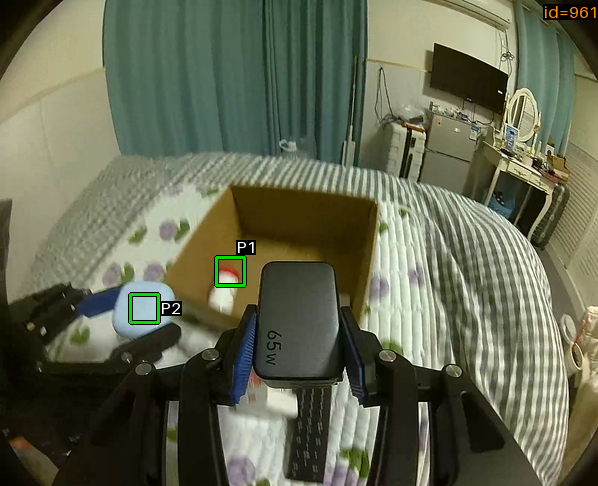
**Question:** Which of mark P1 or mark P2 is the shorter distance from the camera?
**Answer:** Mark P2, I think.

